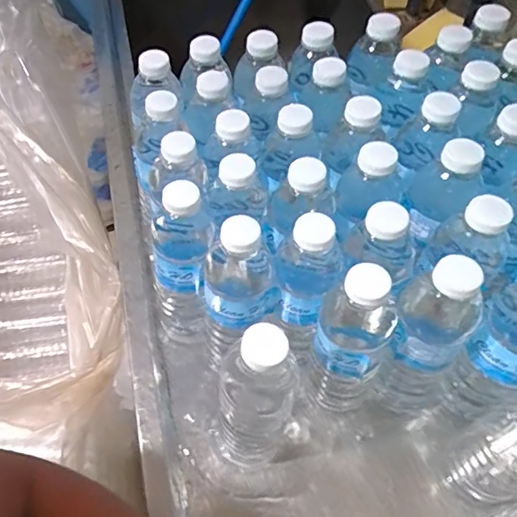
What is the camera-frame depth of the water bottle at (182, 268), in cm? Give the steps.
Edges: (183, 179), (183, 342)
True size parallel to the image plane ≈ 15.7 cm
Size in pixels = 342 - 179 = 163 px
Focal length ≈ 530 px
Depth = focal length × true size / size in pixels = 530 × 15.7 / 163 = 51.0 cm
